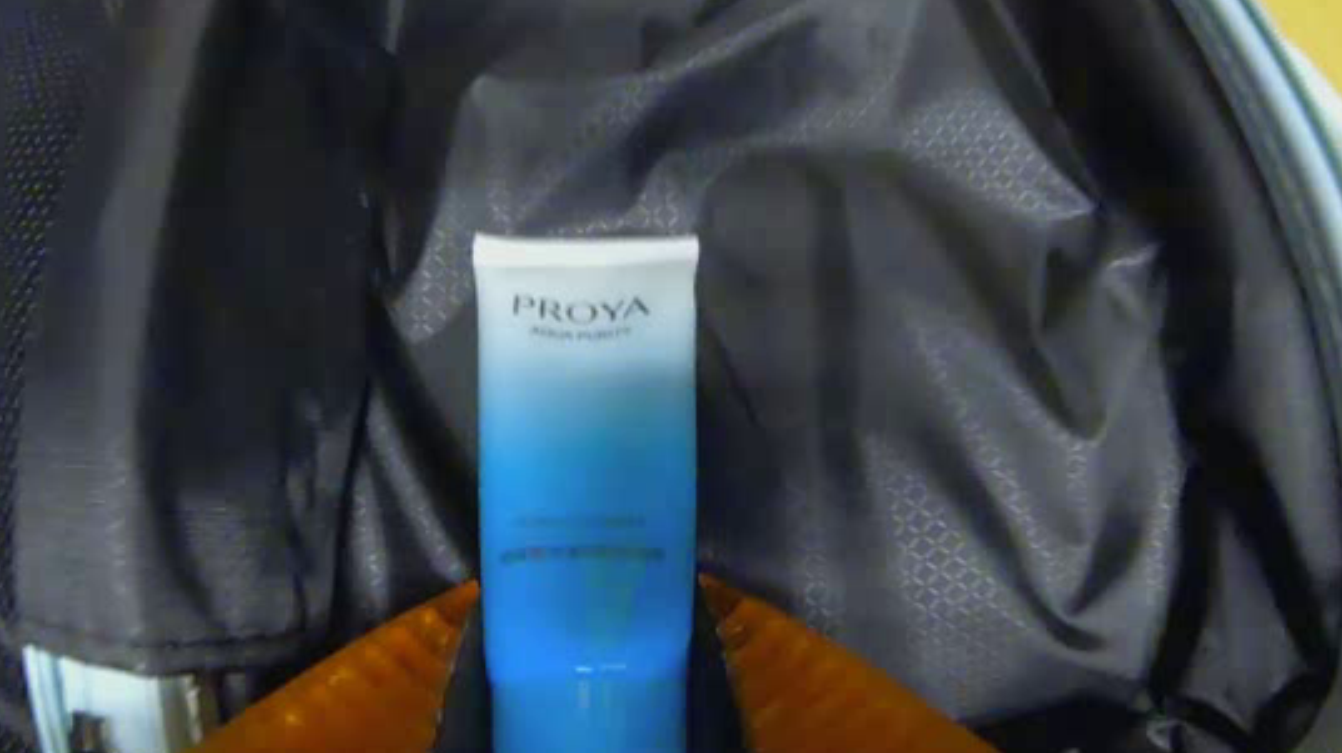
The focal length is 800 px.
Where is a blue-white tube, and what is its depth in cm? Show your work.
Position in the image: (589, 301)
Edges: (481, 512), (692, 514)
Size in the image = sqrt((692 - 481)**2 + (514 - 512)**2) = 211 px
Real size ~ 3.6 cm
Distance = focal length * real size / size in the image = 800 * 3.6 / 211 = 13.6 cm
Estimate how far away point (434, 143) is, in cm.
18.9
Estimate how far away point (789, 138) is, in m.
0.195
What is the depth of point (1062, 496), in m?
0.156
